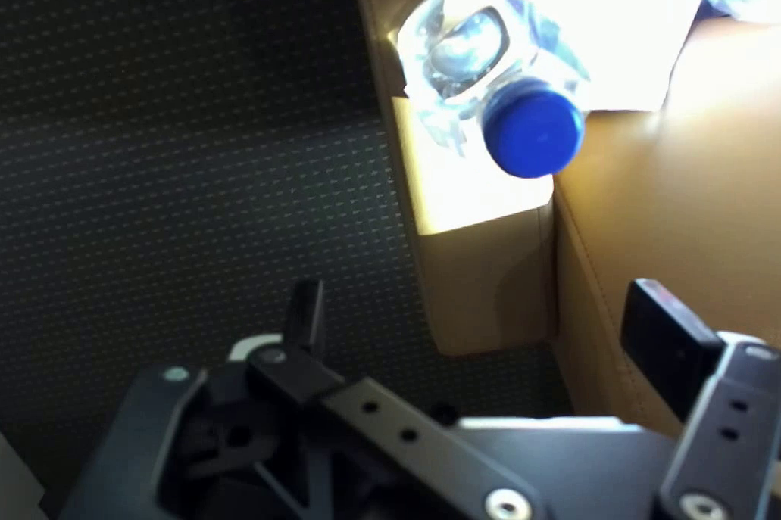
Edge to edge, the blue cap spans 2.8 centimetres.
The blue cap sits 17.1 centimetres from the camera.
